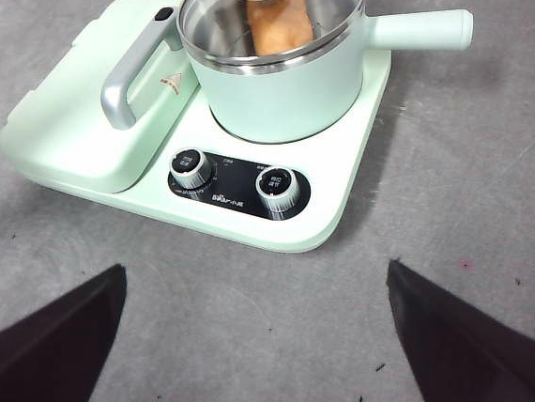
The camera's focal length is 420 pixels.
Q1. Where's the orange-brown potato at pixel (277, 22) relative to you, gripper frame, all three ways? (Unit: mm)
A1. Right by 17 mm, up by 63 mm and forward by 265 mm.

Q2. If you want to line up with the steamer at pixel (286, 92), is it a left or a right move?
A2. Right.

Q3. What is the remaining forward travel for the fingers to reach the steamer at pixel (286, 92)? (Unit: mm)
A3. Approx. 226 mm.

